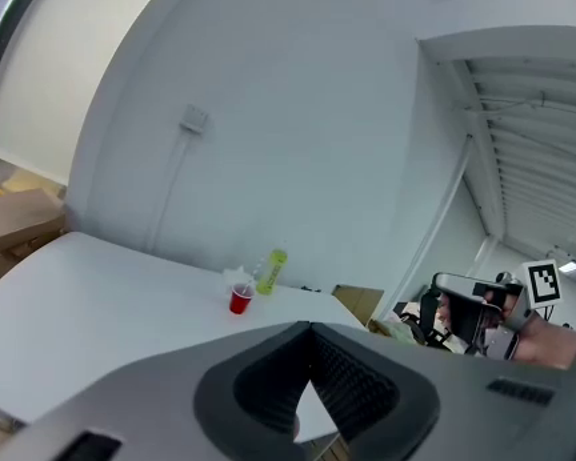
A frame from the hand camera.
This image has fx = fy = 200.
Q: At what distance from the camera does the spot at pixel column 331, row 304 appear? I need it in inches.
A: Close to 34.9 in.
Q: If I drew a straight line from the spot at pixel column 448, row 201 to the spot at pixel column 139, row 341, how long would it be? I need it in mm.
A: approx 2171 mm
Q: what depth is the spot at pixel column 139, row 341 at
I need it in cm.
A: That's 35.6 cm.
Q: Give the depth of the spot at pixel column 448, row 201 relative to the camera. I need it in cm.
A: Roughly 149.2 cm from the viewpoint.
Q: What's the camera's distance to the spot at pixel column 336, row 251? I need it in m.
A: About 1.149 m from the camera.
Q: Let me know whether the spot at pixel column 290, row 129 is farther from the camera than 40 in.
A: Nope.
